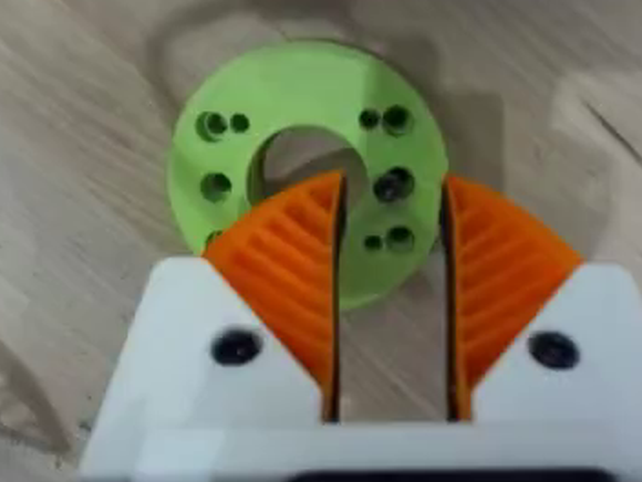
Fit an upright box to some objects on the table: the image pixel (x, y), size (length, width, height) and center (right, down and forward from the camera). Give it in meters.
1. green round disc: [221, 134], [0.086, 0.076, 0.022], [-0.002, -0.026, 0.217] m

